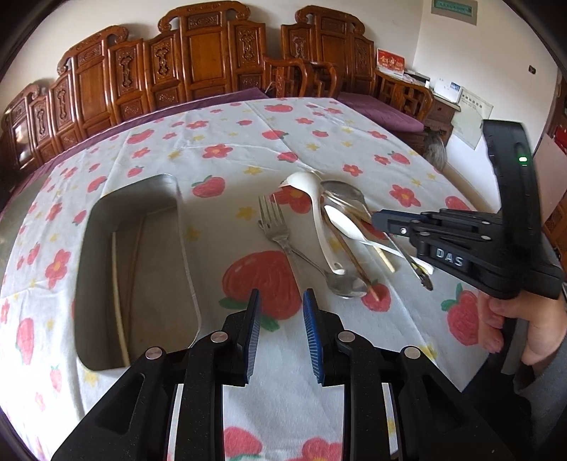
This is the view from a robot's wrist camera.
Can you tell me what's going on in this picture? A person's hand is by a black gripper device over a table covered with a fruit-and-flower cloth, where a fork, spoons and sticks lie near a dark tray, with carved wooden seating behind.
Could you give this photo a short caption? A hand-held gripper reaches toward scattered utensils beside a dark tray on a patterned tablecloth.
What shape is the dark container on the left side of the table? A rectangle with rounded corners
What depth would a depth sensor at the camera report for the metal tray at (134, 269)? Roughly is fine. Spell it out. twenty centimetres
Of the surface at (176, 362) and the surface at (252, 325), which sits deeper in the scene? the surface at (252, 325)
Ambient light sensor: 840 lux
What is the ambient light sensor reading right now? The ambient light sensor reads 840 lux.
distance camera the chopstick at (117, 301)
Roughly is fine. Spell it out. eighteen centimetres
